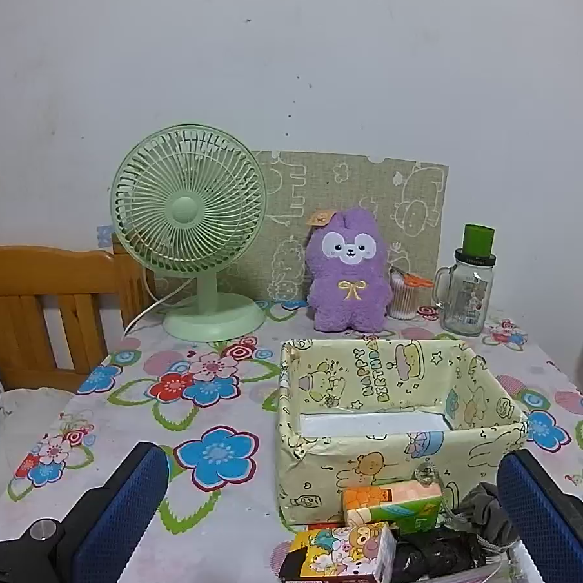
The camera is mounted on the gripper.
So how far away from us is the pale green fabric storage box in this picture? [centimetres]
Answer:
Approximately 40.8 centimetres.
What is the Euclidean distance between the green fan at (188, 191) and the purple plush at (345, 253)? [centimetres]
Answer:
That's roughly 28.0 centimetres.
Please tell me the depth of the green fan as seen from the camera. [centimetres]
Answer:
Its depth is about 45.9 centimetres.
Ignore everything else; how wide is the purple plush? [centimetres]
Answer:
It's about 12.5 centimetres across.
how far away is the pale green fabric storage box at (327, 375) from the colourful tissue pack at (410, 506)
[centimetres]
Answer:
Somewhere around 17.6 centimetres.
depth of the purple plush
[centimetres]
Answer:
Close to 64.3 centimetres.
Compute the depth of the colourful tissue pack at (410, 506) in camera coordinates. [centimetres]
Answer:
Approximately 26.5 centimetres.
